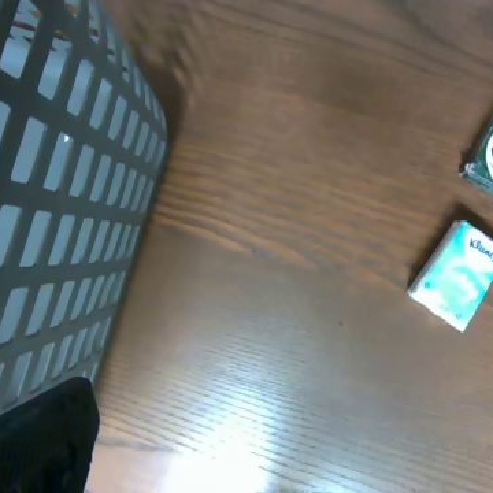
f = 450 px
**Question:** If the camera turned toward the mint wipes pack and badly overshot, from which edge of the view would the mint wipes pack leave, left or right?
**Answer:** left

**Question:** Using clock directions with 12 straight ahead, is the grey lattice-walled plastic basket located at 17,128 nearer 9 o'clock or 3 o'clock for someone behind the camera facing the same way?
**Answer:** 9 o'clock

